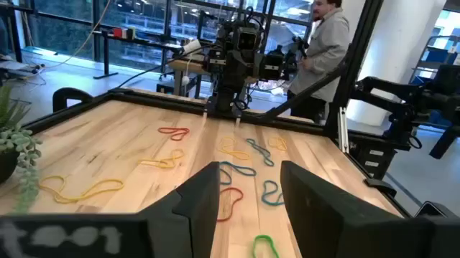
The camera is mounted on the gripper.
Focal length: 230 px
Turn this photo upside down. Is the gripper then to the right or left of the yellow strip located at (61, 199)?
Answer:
left
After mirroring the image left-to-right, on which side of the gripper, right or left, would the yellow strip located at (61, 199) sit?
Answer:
right
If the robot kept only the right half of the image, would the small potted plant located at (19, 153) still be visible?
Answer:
no
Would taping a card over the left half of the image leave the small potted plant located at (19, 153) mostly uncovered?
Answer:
no
